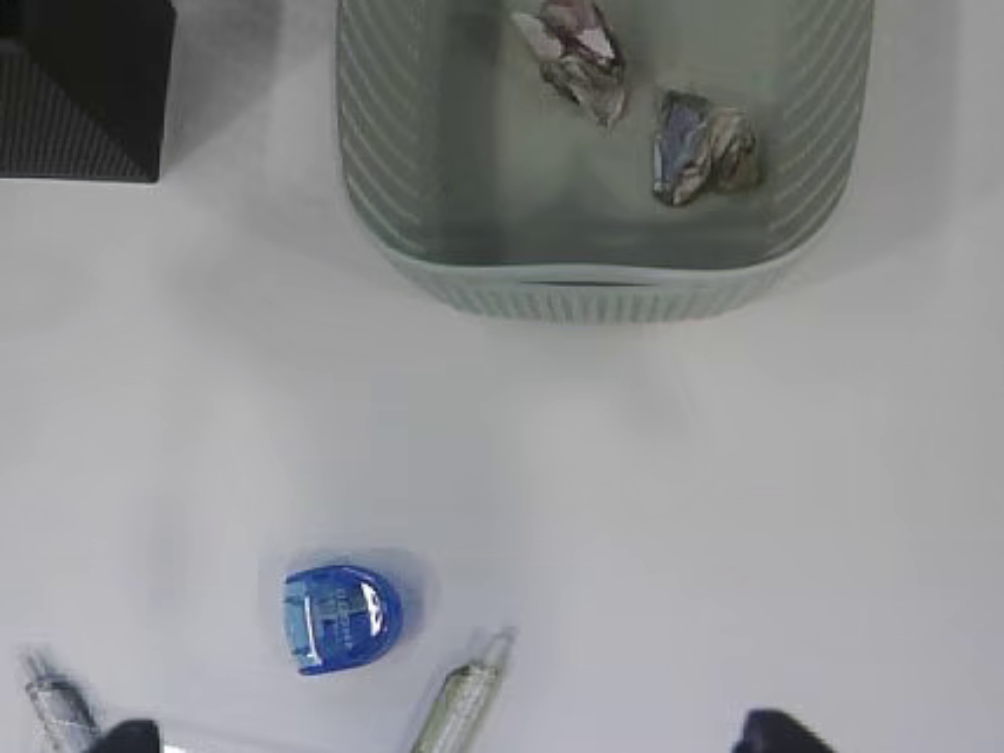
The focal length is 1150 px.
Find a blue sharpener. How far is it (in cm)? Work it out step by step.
Position in the image: (343, 611)
Opposite edges: (285, 628), (399, 603)
Size in pixels = sqrt((399 - 285)^2 + (628 - 603)^2) = 117 px
True size ≈ 4.1 cm
Depth = focal length * true size / size in pixels = 1150 * 4.1 / 117 = 40.3 cm
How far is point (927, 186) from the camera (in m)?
0.404
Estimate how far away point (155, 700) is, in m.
0.420
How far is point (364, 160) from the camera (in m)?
0.371
